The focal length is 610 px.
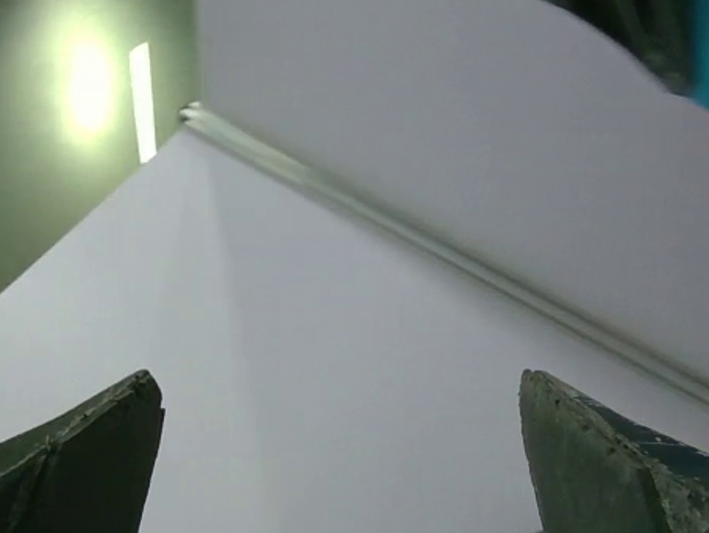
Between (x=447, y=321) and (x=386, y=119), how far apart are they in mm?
282

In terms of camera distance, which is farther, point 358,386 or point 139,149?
point 139,149

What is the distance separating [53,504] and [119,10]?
2.58m

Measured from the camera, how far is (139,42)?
2.25 meters

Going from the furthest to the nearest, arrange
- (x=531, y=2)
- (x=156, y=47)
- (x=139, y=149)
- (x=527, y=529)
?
(x=156, y=47)
(x=139, y=149)
(x=527, y=529)
(x=531, y=2)

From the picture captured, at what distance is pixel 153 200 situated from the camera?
34.25 inches

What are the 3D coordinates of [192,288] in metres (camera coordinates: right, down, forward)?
(-0.213, 0.030, 0.799)

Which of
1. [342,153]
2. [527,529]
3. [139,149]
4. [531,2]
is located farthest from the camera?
[139,149]

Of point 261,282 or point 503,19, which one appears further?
point 261,282

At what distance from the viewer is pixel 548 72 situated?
66.1 cm

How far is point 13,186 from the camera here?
6.066 ft

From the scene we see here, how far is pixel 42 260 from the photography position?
77.9 cm

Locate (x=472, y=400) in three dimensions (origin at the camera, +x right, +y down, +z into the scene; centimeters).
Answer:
(15.2, 17.4, 78.2)

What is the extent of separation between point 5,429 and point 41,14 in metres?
2.03

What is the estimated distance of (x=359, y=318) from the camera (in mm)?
823

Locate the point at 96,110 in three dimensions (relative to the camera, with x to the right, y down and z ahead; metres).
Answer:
(-0.874, -0.525, 2.066)

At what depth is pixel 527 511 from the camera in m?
0.71

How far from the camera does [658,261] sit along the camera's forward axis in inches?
29.66

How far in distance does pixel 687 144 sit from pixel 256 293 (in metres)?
0.53

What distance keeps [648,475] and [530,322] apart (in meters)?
0.82

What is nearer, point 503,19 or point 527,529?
point 503,19

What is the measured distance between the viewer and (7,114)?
6.410 feet

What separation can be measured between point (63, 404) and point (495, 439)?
1.705 feet
